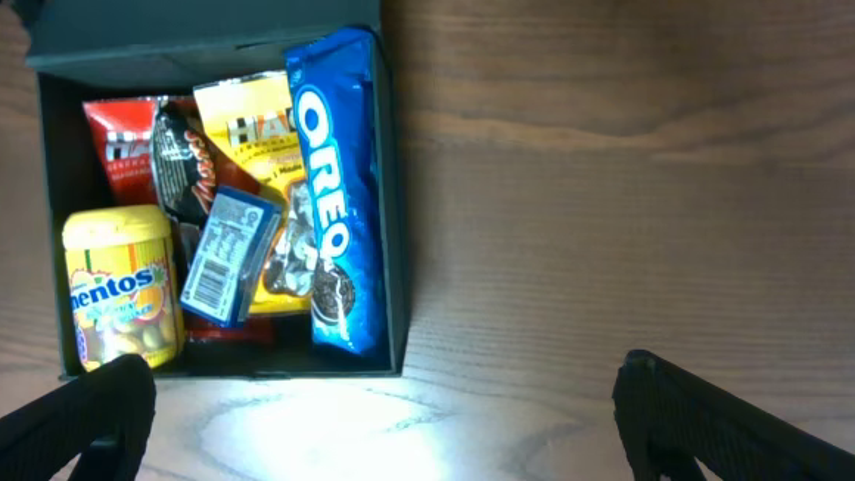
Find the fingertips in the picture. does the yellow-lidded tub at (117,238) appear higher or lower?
higher

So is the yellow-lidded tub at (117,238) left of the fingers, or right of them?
left

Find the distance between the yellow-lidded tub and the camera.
10.3 in

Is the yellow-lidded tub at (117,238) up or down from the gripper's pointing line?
down

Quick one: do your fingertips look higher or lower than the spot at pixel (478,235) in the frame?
lower

